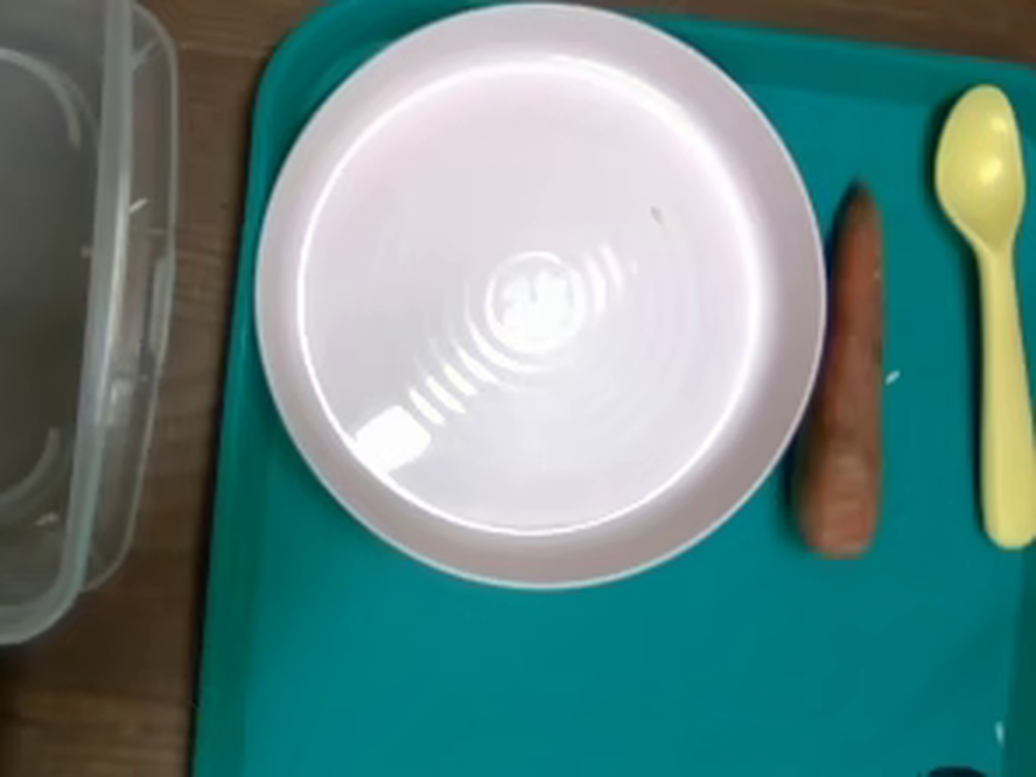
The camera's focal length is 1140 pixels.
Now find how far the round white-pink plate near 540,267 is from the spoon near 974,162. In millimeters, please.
approx. 155 millimeters
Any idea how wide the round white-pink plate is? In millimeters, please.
approx. 188 millimeters
